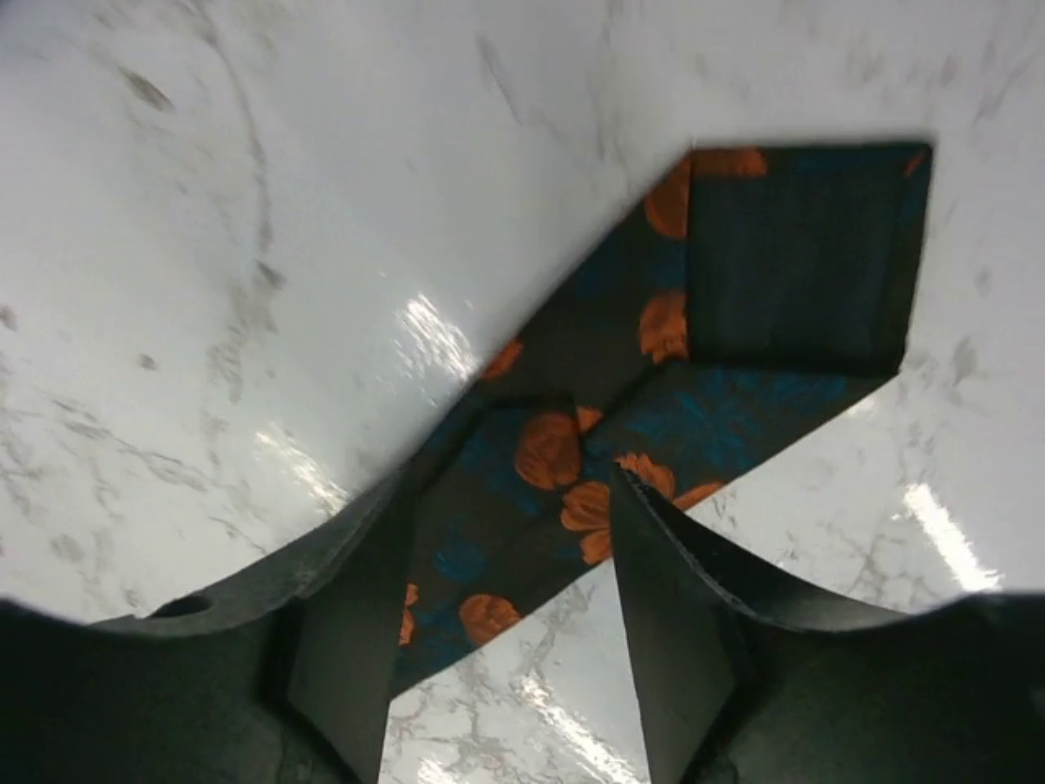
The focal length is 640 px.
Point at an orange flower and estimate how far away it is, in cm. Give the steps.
Pixel: (549, 445)
Edges: (516, 451), (578, 451)
Size in the image = 578 - 516 = 62 px
Real size ≈ 1.9 cm
Distance from the camera = focal length × real size / size in the image = 640 × 1.9 / 62 = 19.6 cm
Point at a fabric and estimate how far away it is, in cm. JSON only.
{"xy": [738, 311], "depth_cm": 17.1}
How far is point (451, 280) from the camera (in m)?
0.18
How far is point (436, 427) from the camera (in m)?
0.20
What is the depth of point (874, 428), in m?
0.18
